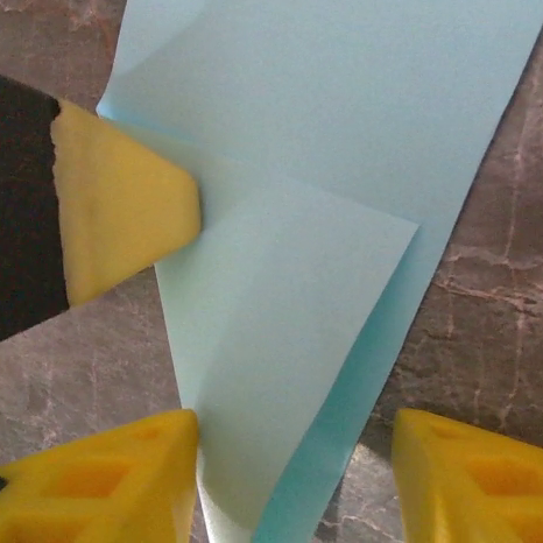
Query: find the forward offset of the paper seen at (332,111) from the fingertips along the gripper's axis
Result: 1.1 inches.
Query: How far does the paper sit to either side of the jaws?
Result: 0.3 inches to the right.
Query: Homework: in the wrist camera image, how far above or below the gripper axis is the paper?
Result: 2.3 inches up.
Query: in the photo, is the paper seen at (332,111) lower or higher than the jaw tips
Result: Higher.
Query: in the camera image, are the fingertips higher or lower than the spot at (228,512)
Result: Higher.
